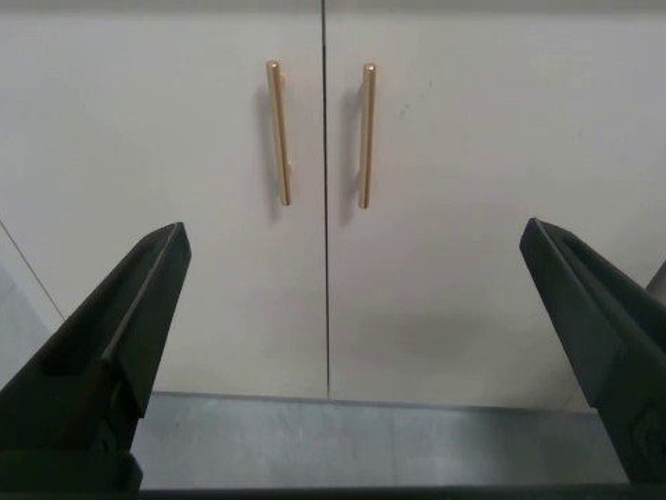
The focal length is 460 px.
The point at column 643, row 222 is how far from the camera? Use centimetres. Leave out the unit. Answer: 47.0
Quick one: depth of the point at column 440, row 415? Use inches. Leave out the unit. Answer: 33.0
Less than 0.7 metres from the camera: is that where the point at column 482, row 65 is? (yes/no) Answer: yes
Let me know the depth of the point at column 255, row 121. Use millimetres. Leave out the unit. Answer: 408
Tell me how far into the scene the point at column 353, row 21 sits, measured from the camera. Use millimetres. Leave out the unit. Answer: 345
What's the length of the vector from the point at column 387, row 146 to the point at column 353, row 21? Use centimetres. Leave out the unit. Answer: 11.3
